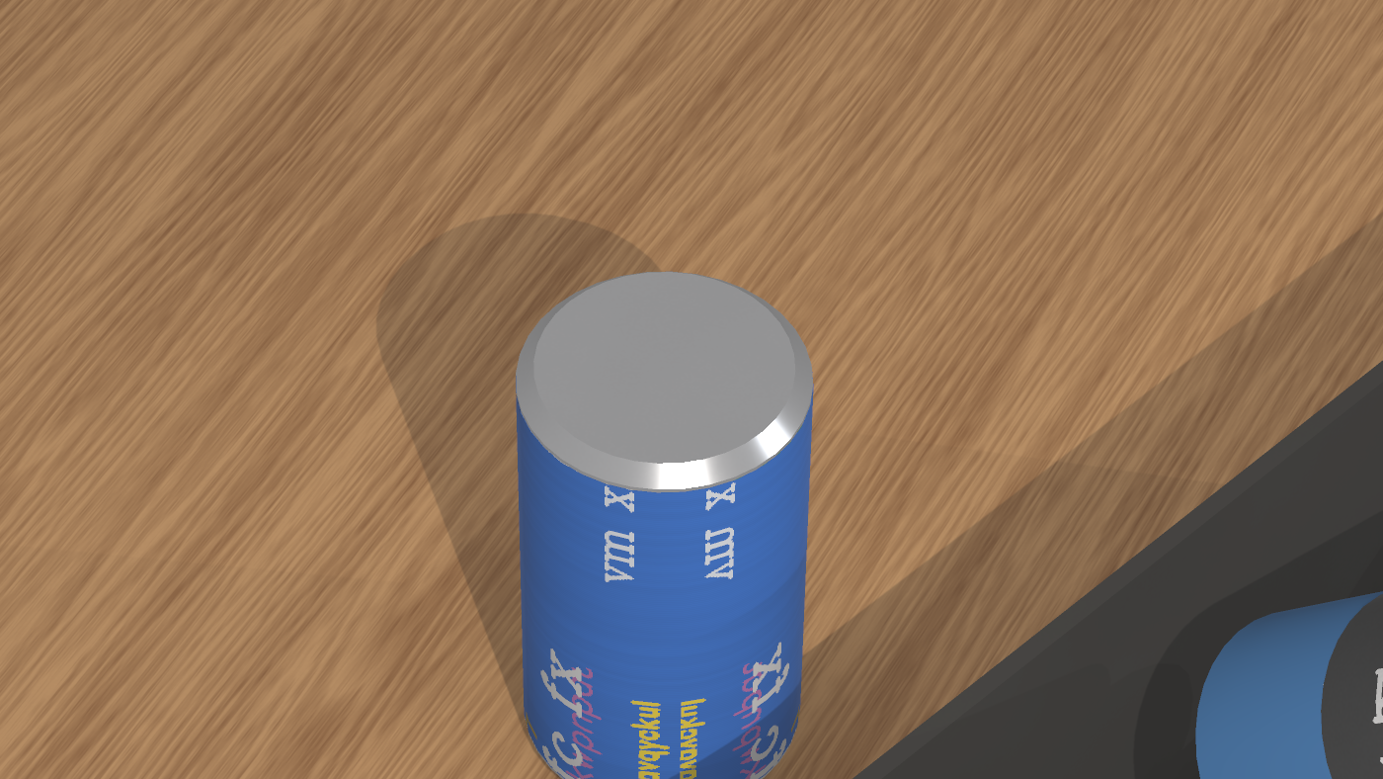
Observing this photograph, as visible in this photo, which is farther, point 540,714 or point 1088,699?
point 540,714

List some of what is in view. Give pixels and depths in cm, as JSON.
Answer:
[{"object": "can", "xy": [663, 529], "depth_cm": 106.2}]

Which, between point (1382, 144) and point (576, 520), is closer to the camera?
point (576, 520)

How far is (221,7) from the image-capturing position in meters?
1.329

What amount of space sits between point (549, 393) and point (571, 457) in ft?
0.056

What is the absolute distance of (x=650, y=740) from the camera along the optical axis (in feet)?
3.664

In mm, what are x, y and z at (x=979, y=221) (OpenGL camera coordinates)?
(76, 44, -1275)

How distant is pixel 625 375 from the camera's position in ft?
3.511

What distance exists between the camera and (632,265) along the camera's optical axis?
1.263m

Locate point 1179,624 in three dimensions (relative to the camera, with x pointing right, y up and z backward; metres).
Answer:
(0.107, -0.052, -1.065)

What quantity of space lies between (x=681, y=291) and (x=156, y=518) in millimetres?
182

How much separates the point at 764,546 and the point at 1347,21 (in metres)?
0.328

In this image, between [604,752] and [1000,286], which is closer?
[604,752]

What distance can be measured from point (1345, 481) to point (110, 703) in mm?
300

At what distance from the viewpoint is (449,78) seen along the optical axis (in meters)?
1.310

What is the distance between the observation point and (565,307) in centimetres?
108.4

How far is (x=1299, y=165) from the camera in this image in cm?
129.1

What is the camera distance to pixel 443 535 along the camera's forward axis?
3.936ft
